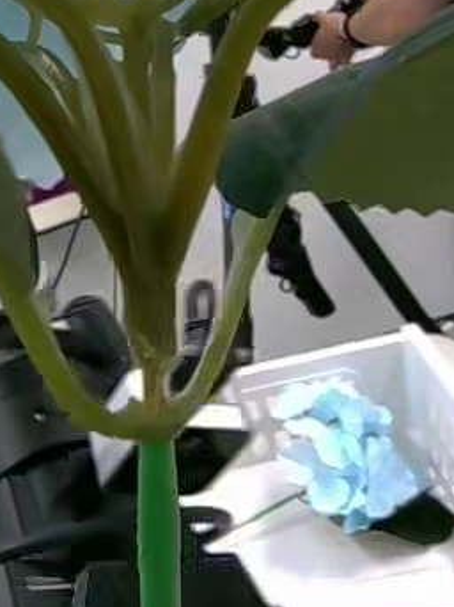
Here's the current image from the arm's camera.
> Work out how far pixel column 105, row 457 is from the camera's viewpoint. A rough figure will do.
9 in
> How much distance lies between pixel column 398, row 540 and pixel column 405, row 345, point to point? A rough figure will do.
7 in
> What is the distance between pixel column 346, row 320 and pixel column 295, row 77, measured point to point? A rough figure will do.
31 in
> Pixel column 295, row 77 — depth? A rough figure will do.
79 in
> Along the viewing direction, how far away is pixel column 398, row 540? A rough figure will do.
24 in
